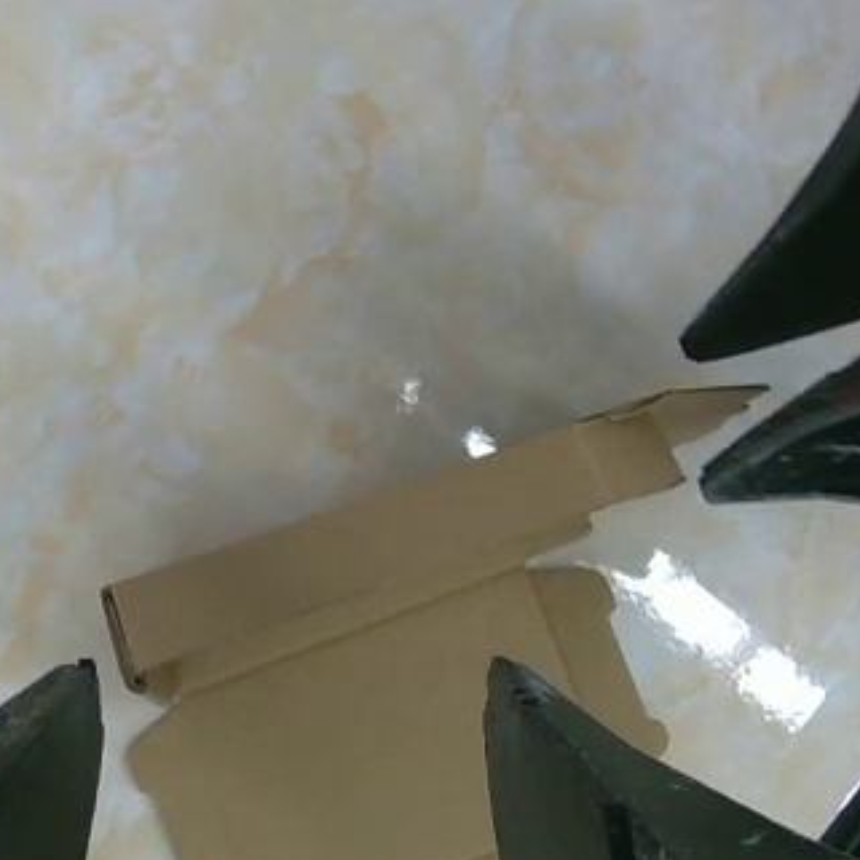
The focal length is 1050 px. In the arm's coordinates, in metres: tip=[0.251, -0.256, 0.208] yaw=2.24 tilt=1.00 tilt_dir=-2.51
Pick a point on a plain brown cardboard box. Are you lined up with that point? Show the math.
Plain brown cardboard box: pixel (325, 647)
Going straight down, the gripper lands at: (257, 692)
Offset right in the picture ≈ 0.022 m
Offset up in the picture ≈ 0.015 m
Picture right, in the arm's axes = (cos(yaw), sin(yaw)) = (cos(2.24), sin(2.24)) = (-0.620, 0.784)
Picture up, in the arm's axes = (-sin(yaw), cos(yaw)) = (-0.784, -0.620)
Move = offset right × picture right + offset up × picture up = 0.022 × (-0.620, 0.784) + 0.015 × (-0.784, -0.620) = (-0.025, 0.008) m
Target = tip + move = (0.251, -0.256) + (-0.025, 0.008) = (0.226, -0.248) m
Distance to move = √((-0.025)² + 0.008²) = 0.026 m
Lined up (within 0.02 m)? 0.026 ≥ 0.02, so no
